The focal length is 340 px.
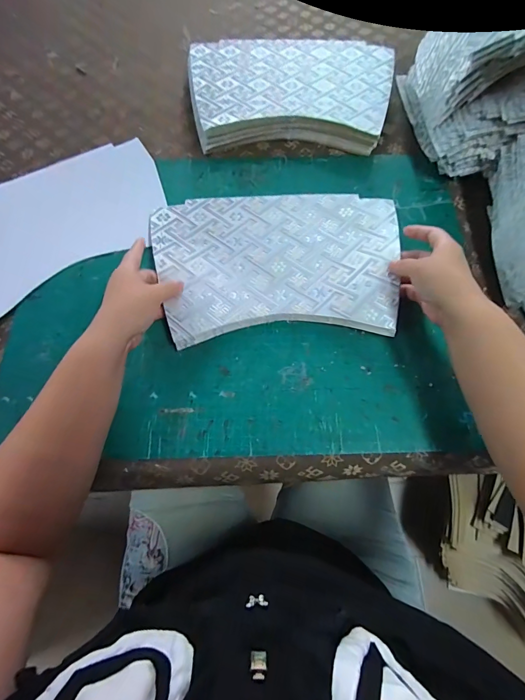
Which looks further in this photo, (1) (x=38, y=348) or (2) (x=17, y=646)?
(1) (x=38, y=348)

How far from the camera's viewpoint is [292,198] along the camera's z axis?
19.48 inches

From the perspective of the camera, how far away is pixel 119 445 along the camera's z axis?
380 millimetres

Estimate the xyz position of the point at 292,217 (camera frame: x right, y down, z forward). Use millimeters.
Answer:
(42, -184, 478)

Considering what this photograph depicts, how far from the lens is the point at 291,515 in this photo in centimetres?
49.6

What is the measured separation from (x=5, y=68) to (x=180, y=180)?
1.491 feet

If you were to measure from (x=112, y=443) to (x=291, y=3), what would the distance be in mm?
909

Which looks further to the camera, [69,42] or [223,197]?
[69,42]

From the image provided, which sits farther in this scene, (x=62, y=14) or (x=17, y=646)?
(x=62, y=14)

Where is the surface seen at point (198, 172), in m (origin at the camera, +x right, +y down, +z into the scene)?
(-0.098, -0.270, 0.523)

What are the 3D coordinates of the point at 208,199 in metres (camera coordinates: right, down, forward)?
(-0.077, -0.215, 0.489)

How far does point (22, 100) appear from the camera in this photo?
592mm

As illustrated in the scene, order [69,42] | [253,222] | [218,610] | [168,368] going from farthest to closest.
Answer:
[69,42], [253,222], [168,368], [218,610]

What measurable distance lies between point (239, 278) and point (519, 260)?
0.344 m

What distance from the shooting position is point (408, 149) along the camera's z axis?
54.5 centimetres

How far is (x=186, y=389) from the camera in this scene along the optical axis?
0.396 metres

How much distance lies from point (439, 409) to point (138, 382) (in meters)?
0.343

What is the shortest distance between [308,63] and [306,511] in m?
0.703

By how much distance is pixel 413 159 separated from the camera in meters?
0.532

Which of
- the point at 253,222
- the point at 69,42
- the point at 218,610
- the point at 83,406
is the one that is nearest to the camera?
the point at 218,610

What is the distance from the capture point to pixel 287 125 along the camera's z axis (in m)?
0.529

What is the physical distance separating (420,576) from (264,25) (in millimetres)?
1411

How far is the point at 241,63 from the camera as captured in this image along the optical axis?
565mm
